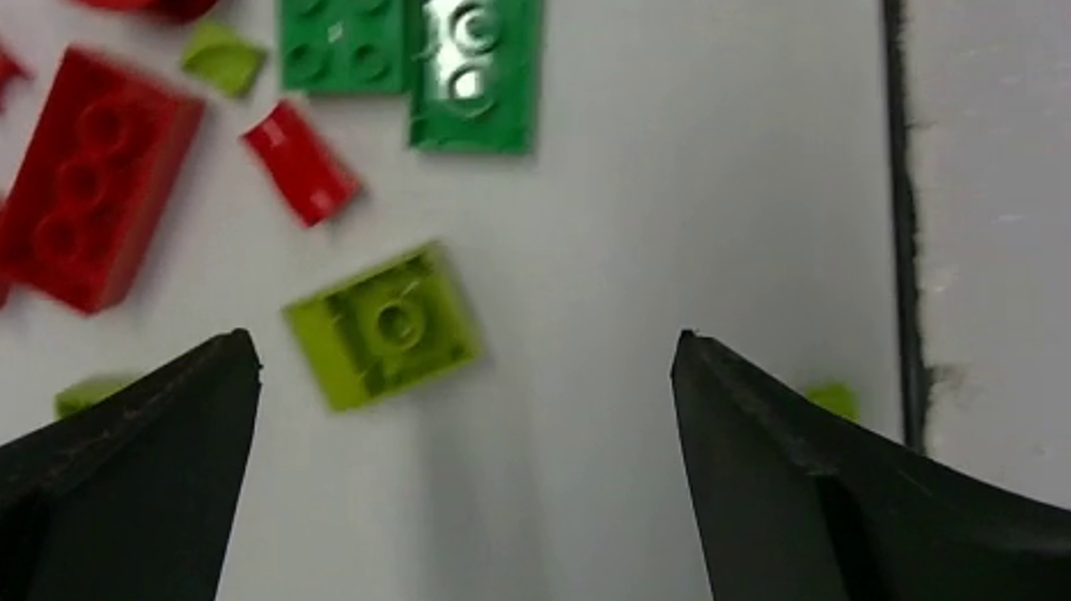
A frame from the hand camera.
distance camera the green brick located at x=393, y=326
It's roughly 0.235 m from the lens.

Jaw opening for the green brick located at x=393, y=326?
That'd be about 0.043 m.

